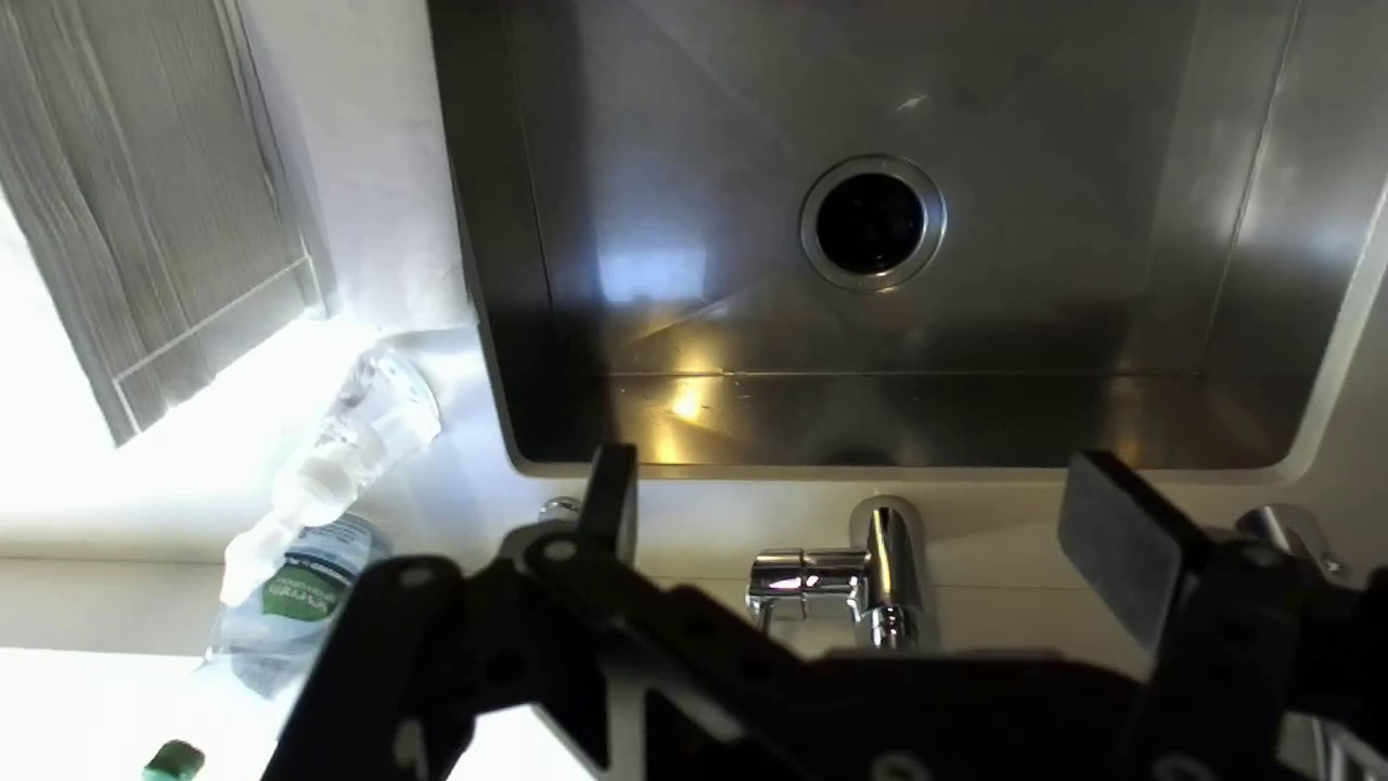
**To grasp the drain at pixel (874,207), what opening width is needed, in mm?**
116

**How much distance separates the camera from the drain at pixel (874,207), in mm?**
657

